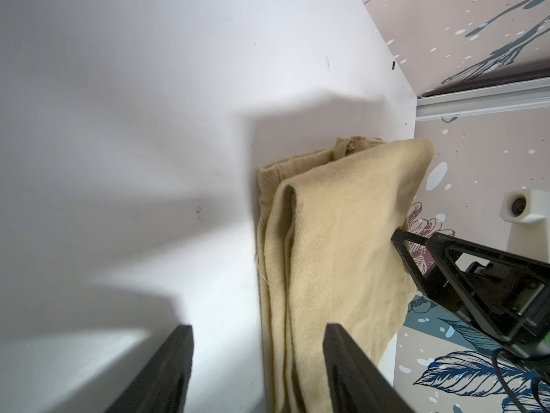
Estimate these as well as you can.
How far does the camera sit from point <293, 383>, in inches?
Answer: It's 5.8 in away.
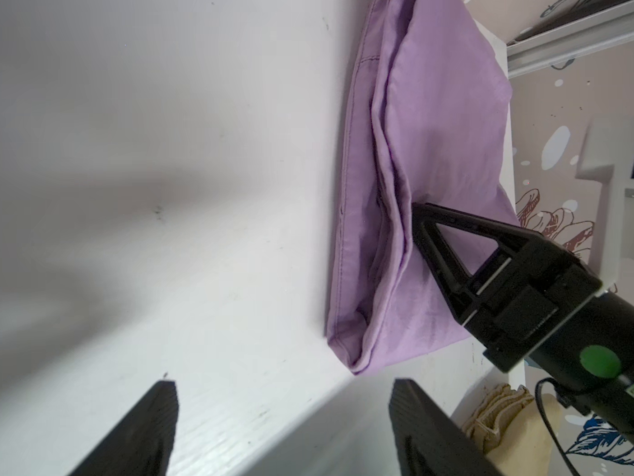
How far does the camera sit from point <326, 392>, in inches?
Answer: It's 7.4 in away.
